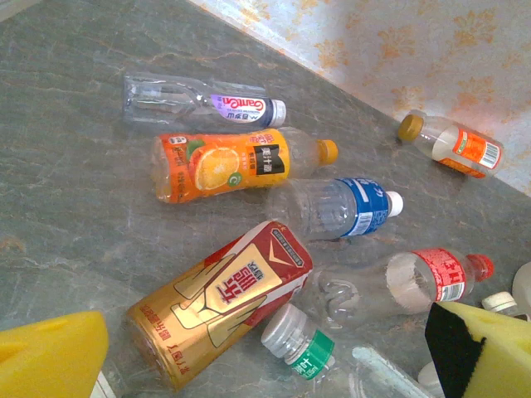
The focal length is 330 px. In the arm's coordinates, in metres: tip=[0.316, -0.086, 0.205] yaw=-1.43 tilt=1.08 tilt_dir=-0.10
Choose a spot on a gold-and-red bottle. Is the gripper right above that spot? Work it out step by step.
Gold-and-red bottle: pixel (216, 303)
Spot straight below the gripper: (179, 369)
Error right in the picture: about 0.018 m
Error up in the picture: about 0.041 m
Picture right, in the arm's axes = (cos(yaw), sin(yaw)) = (cos(-1.43), sin(-1.43)) = (0.140, -0.990)
Picture up, in the arm's axes = (-sin(yaw), cos(yaw)) = (0.990, 0.140)
Move = error right * picture right + error up * picture up = 0.018 * (0.140, -0.990) + 0.041 * (0.990, 0.140) = (0.043, -0.012) m
Target = tip + move = (0.316, -0.086) + (0.043, -0.012) = (0.359, -0.098) m
Length of the move = sqrt(0.043^2 + (-0.012)^2) = 0.045 m
Lined up (within 0.02 m)? 0.045 >= 0.02, so no
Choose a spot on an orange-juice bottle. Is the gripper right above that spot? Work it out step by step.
Orange-juice bottle: pixel (232, 164)
Spot straight below the gripper: (179, 369)
Error right in the picture: about 0.026 m
Error up in the picture: about 0.170 m
Picture right, in the arm's axes = (cos(yaw), sin(yaw)) = (cos(-1.43), sin(-1.43)) = (0.140, -0.990)
Picture up, in the arm's axes = (-sin(yaw), cos(yaw)) = (0.990, 0.140)
Move = error right * picture right + error up * picture up = 0.026 * (0.140, -0.990) + 0.170 * (0.990, 0.140) = (0.172, -0.002) m
Target = tip + move = (0.316, -0.086) + (0.172, -0.002) = (0.488, -0.088) m
Length of the move = sqrt(0.172^2 + (-0.002)^2) = 0.172 m
Lined up (within 0.02 m)? 0.172 >= 0.02, so no
